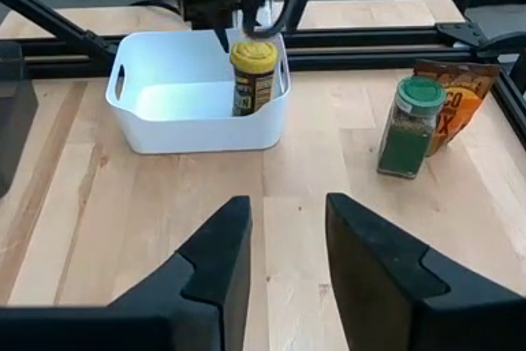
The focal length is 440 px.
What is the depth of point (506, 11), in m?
2.275
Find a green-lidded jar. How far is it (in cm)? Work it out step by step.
Location: (421, 93)
Opposite edges: (388, 120), (432, 134)
Apparent span = sqrt((432 - 388)^2 + (134 - 120)^2) = 46 px
Physical span: about 4.4 cm
Distance from the camera = focal length * physical span / apparent span = 440 * 4.4 / 46 = 42.1 cm
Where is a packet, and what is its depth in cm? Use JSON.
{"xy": [466, 79], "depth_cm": 43.1}
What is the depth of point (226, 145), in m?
0.493
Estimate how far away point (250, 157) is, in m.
0.507
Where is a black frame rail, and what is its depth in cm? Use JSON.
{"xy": [74, 53], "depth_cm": 63.2}
